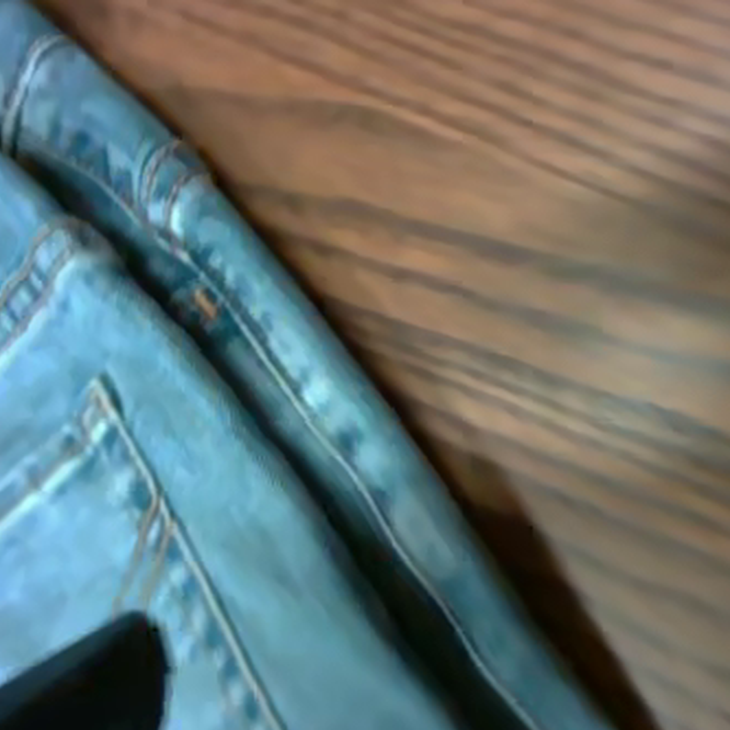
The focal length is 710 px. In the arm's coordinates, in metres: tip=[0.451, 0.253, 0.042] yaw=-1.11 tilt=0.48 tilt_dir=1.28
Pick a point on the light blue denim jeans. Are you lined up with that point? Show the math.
Light blue denim jeans: at (27, 84)
Where the gripper would land: (547, 540)
Error right in the image ≈ -0.122 m
Error up in the image ≈ 0.098 m
Image right, in the arm's axes = (cos(yaw), sin(yaw)) = (cos(-1.11), sin(-1.11)) = (0.445, -0.896)
Image up, in the arm's axes = (-sin(yaw), cos(yaw)) = (0.896, 0.445)
Move = error right * image right + error up * image up = -0.122 * (0.445, -0.896) + 0.098 * (0.896, 0.445) = (0.034, 0.153) m
New position = tip + move = (0.451, 0.253) + (0.034, 0.153) = (0.485, 0.406) m
Length of the move = sqrt(0.034^2 + 0.153^2) = 0.157 m
Lined up (within 0.02 m)? 0.157 >= 0.02, so no
